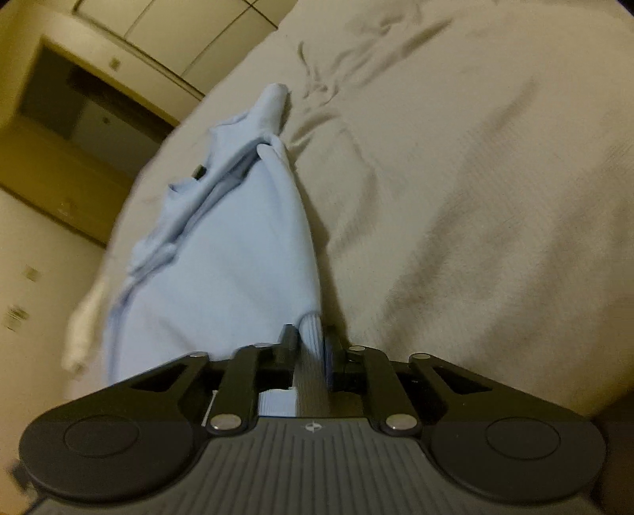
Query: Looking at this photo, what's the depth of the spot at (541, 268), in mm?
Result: 92 mm
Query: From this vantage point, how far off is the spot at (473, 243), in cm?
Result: 12.0 cm
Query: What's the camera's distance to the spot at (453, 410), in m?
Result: 0.057 m
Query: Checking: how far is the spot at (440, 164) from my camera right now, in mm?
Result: 150 mm
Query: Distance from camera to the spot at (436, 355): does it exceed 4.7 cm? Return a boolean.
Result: true
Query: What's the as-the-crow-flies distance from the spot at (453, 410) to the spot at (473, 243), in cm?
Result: 8.8 cm
